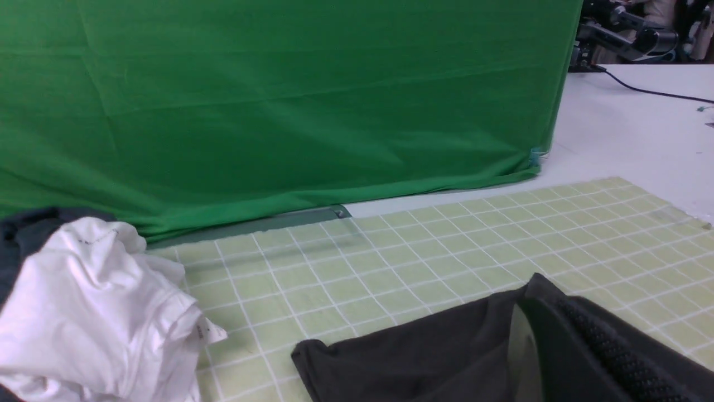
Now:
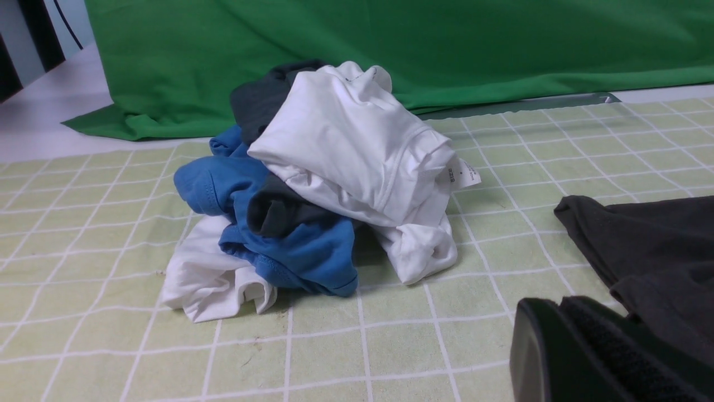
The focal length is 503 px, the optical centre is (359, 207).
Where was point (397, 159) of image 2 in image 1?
[141, 339]
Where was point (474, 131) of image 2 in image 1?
[227, 256]
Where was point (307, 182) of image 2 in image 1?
[42, 389]
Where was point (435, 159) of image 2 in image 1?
[181, 326]
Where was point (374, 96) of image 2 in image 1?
[115, 269]
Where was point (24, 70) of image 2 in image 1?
out of view
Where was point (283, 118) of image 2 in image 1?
[11, 318]
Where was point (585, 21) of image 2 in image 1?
[319, 151]
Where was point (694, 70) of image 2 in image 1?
[405, 185]
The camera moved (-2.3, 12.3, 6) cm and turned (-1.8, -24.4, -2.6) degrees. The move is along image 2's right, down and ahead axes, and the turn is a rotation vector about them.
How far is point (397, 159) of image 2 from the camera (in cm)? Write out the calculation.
Same point in image 1: (141, 339)
Lens distortion: small
Corrected for the turn = (141, 339) rotated by (1.8, 24.4, 2.6) degrees = (363, 307)
Shift in y = 307 - 159 = 148 px
Pixels from centre = 307 - 207 = 100 px
Depth = (focal length * move down - pixels from centre * move ahead) / shift = (503 * 12.3 - 100 * 6) / 148 = (6186.9 - 600) / 148 = 5586.9 / 148 = 37.7 cm
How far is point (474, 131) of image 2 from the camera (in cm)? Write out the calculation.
Same point in image 1: (227, 256)
Lens distortion: small
Corrected for the turn = (227, 256) rotated by (1.8, 24.4, 2.6) degrees = (443, 238)
Shift in y = 238 - 131 = 107 px
Pixels from centre = 238 - 207 = 31 px
Depth = (focal length * move down - pixels from centre * move ahead) / shift = (503 * 12.3 - 31 * 6) / 107 = (6186.9 - 186) / 107 = 6000.9 / 107 = 56.1 cm
